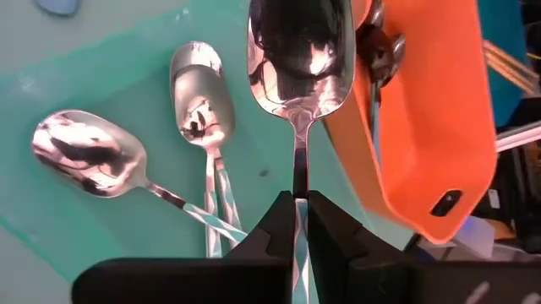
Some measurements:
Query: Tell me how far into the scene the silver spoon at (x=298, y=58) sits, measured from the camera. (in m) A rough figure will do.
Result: 0.10 m
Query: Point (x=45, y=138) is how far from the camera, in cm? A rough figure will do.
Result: 13 cm
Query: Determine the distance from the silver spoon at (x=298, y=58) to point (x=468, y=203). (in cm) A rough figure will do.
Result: 22 cm
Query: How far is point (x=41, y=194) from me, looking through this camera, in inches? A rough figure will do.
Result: 6 in
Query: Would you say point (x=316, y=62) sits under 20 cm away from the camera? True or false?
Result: True
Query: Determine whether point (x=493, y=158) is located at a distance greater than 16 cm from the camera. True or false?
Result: True
